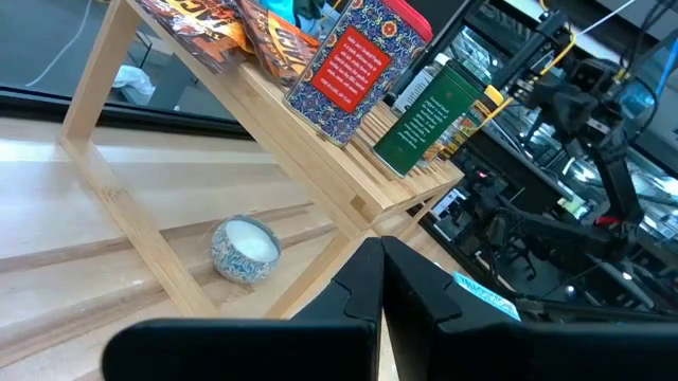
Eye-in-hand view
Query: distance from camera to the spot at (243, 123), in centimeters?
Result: ~20.7 cm
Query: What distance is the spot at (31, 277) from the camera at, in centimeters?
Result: ~20.7 cm
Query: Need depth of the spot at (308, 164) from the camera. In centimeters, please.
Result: ~19.1 cm
